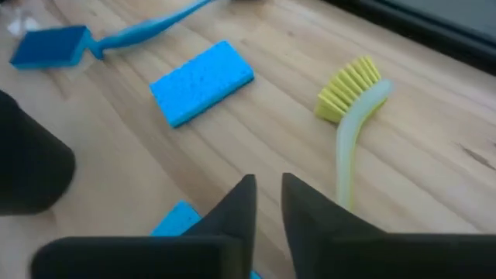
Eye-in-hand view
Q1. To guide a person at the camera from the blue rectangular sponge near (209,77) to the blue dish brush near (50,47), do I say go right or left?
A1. left

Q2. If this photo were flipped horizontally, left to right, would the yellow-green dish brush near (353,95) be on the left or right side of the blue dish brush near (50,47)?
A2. left

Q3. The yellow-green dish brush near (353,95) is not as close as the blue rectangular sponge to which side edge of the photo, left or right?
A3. left

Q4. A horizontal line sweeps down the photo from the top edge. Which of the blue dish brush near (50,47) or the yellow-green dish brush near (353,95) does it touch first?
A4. the blue dish brush

